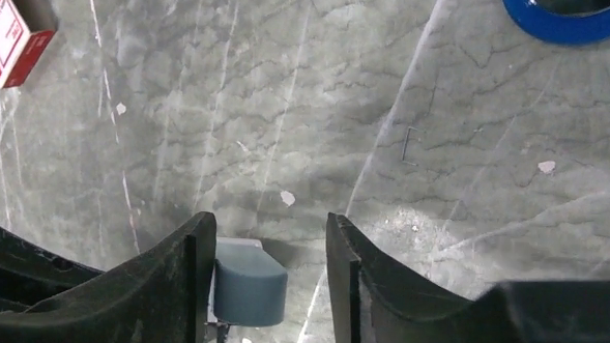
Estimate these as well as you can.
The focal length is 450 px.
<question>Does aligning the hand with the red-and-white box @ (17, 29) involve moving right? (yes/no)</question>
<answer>no</answer>
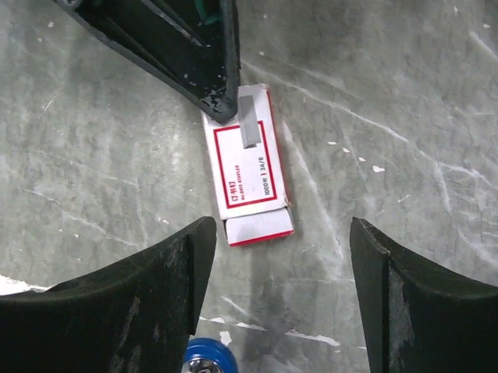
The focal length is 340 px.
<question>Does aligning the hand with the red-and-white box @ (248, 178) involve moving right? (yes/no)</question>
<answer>no</answer>
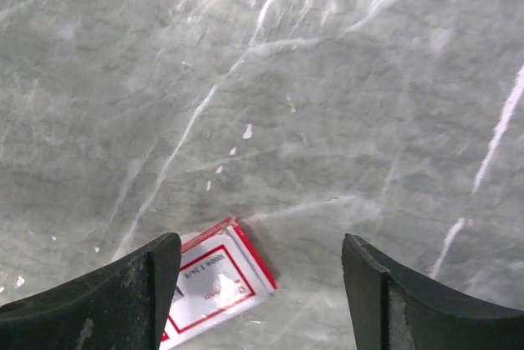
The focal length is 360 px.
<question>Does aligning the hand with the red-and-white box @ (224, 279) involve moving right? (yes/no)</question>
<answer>no</answer>
